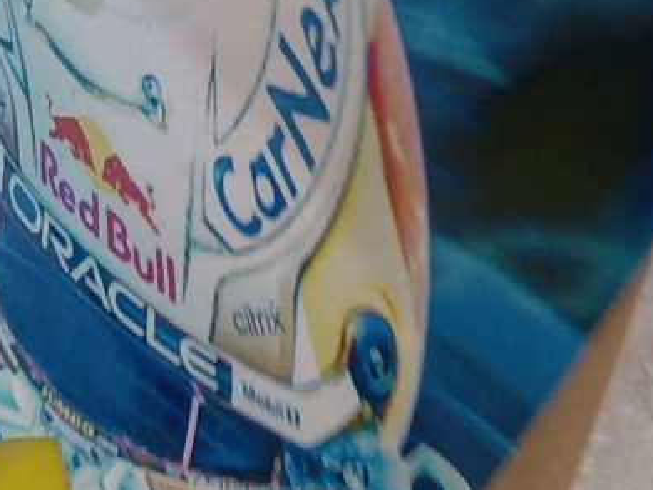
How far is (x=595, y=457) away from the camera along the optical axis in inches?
6.16

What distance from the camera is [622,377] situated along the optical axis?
0.158m

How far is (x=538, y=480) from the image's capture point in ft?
0.517

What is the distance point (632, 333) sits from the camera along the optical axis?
158 millimetres

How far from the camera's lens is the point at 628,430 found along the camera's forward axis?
6.13 inches

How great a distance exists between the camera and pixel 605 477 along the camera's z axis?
156 millimetres

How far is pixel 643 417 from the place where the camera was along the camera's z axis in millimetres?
156
